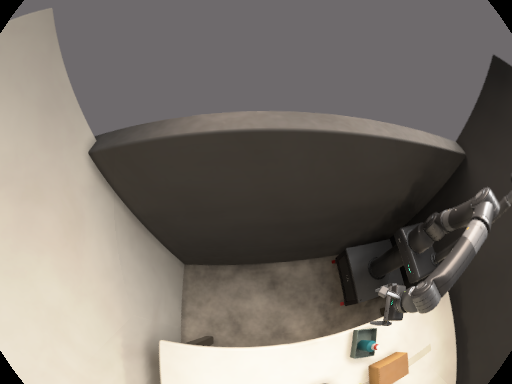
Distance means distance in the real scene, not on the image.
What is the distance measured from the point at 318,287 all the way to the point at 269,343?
63.4cm

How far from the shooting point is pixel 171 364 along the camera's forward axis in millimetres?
467

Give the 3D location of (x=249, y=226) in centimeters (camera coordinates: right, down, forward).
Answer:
(-3.4, 18.1, 93.7)

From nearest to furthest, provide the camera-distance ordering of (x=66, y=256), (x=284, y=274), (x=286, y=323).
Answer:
(x=66, y=256)
(x=286, y=323)
(x=284, y=274)

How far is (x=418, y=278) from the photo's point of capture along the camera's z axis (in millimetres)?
612

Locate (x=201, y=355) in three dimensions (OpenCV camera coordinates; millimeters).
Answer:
(-229, 686, 517)

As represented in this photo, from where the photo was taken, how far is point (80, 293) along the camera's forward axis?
346 mm

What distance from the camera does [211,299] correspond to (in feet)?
4.257

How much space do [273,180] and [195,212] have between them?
0.397 meters

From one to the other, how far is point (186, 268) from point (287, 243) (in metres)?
0.955

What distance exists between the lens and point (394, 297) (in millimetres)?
333

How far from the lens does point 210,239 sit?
41.16 inches

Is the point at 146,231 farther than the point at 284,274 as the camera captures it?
No

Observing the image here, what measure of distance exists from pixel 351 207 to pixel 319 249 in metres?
0.598

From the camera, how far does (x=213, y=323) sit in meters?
1.166

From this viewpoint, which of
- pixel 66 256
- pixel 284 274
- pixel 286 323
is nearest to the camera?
pixel 66 256

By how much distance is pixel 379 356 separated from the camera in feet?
1.485

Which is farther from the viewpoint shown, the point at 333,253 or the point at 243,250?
the point at 333,253

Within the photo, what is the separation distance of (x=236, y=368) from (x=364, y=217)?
106.0 cm

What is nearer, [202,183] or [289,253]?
[202,183]

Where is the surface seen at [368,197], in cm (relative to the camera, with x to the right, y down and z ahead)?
(57.7, 2.8, 80.8)

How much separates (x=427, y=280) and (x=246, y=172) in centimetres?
65.2

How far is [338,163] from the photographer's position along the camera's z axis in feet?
2.019
